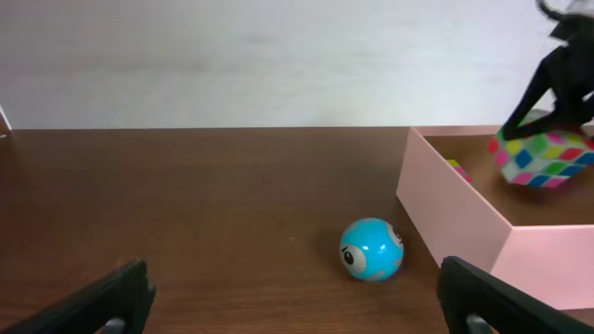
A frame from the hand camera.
Operator: A cursor meant for the multicoloured puzzle cube at (x=539, y=159) was placed on the blue ball by mistake. Which direction, as seen in this photo, corrects it: left or right? Answer in JSON.
Robot: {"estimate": "right"}
Operator: Would pulling the blue ball toward the multicoloured puzzle cube at (x=539, y=159) mean dragging it to the right in the image? Answer in JSON.
Robot: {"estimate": "yes"}
